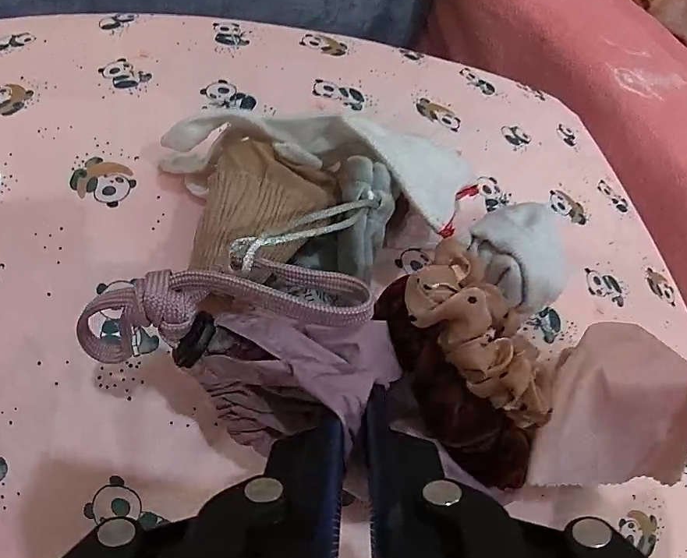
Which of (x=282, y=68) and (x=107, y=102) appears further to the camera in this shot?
(x=282, y=68)

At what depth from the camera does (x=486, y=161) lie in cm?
30.8

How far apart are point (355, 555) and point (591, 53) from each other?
51.7cm

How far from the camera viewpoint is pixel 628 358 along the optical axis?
15.8 cm

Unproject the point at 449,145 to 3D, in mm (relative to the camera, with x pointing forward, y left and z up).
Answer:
(302, -69, 88)

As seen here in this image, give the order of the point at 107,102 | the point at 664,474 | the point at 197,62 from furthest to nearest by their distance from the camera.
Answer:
1. the point at 197,62
2. the point at 107,102
3. the point at 664,474

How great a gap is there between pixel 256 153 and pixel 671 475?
21.1 centimetres

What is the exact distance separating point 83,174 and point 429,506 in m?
0.214

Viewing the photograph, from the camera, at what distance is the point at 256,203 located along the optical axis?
0.177 m

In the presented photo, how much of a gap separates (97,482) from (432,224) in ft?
0.517

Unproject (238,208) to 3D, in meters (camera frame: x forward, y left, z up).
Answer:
(0.175, 0.039, 0.026)

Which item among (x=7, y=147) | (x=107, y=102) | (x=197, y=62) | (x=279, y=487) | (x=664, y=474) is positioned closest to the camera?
(x=279, y=487)

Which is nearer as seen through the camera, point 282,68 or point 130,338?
point 130,338

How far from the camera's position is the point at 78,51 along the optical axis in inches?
9.89

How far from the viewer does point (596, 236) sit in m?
0.311

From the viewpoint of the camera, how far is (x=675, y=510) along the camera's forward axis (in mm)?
208

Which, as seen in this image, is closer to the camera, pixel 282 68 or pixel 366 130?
pixel 366 130

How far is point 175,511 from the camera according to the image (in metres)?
0.147

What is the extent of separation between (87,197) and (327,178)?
0.115 metres

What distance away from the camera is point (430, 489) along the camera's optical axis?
78mm

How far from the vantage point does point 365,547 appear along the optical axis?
0.527ft

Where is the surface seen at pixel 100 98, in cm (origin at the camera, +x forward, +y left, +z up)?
(23.5, 13.9, 10.2)

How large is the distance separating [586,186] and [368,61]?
19.6 cm
